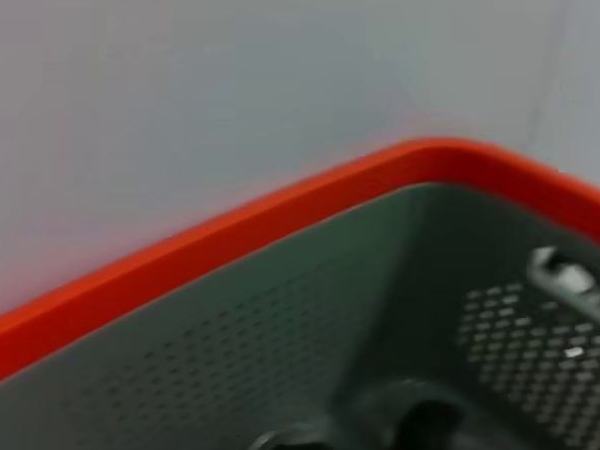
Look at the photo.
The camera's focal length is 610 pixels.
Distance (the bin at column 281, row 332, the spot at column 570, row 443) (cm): 18.4
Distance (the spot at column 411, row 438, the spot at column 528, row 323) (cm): 9.6
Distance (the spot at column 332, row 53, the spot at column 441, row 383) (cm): 25.2
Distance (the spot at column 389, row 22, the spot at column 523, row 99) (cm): 14.8
